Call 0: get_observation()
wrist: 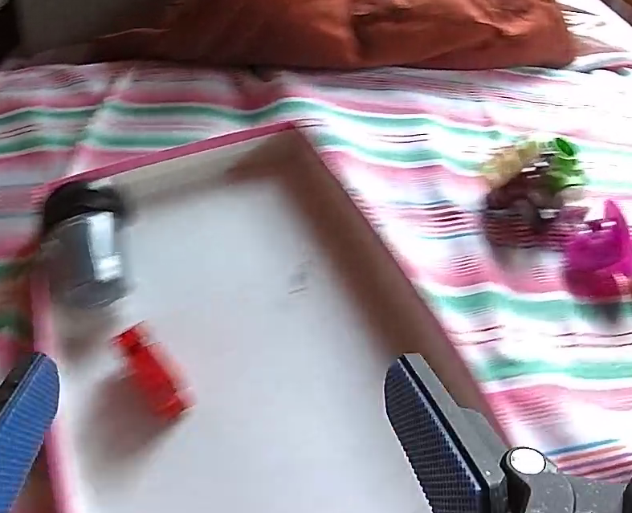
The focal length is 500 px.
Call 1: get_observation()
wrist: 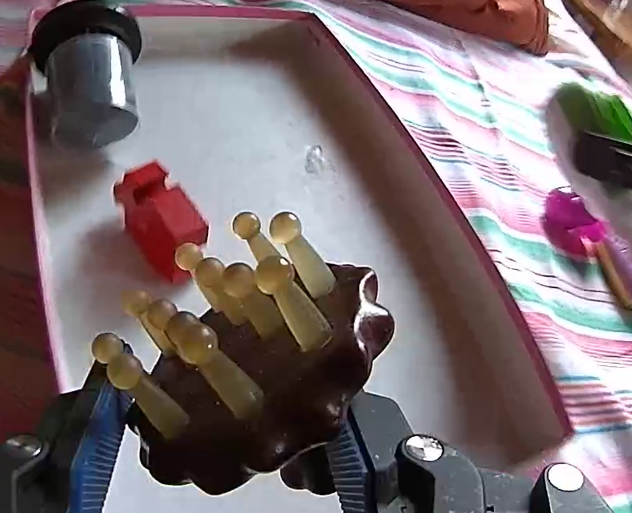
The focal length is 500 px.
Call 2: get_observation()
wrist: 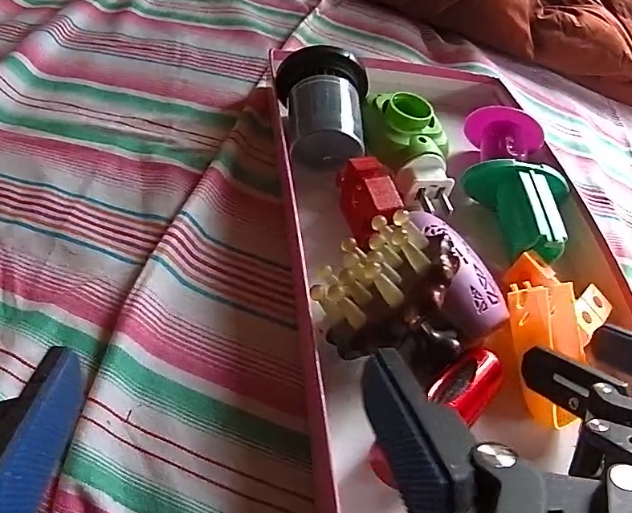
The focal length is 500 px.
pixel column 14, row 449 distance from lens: 0.070 meters
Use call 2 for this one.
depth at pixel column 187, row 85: 0.326 meters
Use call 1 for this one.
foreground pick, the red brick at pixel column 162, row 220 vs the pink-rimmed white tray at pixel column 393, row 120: the red brick
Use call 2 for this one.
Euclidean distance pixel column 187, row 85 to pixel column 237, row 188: 0.111 meters
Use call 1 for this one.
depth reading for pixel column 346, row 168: 0.268 meters
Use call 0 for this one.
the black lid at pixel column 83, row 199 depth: 0.250 meters
